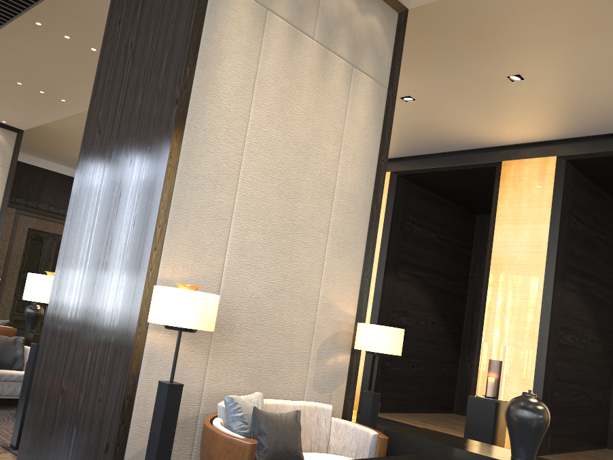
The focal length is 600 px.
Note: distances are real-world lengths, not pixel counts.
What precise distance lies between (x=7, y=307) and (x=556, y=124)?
1262 cm

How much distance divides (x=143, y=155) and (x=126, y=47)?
1016 millimetres

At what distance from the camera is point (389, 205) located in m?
10.5

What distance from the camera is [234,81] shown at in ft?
13.5

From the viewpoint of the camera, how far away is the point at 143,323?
11.8 feet

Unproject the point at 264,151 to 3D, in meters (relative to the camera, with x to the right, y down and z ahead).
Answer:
(-0.30, -0.56, 4.29)

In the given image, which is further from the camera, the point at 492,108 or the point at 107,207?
the point at 492,108

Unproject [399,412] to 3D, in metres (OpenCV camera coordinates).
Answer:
(1.67, 3.28, 10.61)

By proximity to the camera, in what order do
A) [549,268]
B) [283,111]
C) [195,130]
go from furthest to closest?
1. [549,268]
2. [283,111]
3. [195,130]

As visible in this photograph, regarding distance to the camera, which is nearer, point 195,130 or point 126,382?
point 126,382

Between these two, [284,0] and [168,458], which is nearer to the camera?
[168,458]

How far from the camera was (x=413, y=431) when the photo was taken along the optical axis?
4.81 meters

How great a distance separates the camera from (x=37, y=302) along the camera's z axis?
15.2ft

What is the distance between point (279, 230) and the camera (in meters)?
4.39

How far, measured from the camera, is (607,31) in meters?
5.71

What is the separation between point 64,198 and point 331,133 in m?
12.3

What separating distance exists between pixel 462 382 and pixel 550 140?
5471 millimetres

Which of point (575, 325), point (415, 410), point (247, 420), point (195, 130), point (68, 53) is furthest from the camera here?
point (415, 410)

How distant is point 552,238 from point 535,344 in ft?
4.96

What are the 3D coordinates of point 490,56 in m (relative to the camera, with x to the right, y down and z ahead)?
(1.99, -1.87, 6.54)

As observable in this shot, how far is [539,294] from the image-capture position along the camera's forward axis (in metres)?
8.27

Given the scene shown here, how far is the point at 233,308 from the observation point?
4077 millimetres

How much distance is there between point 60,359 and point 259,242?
1.57 meters
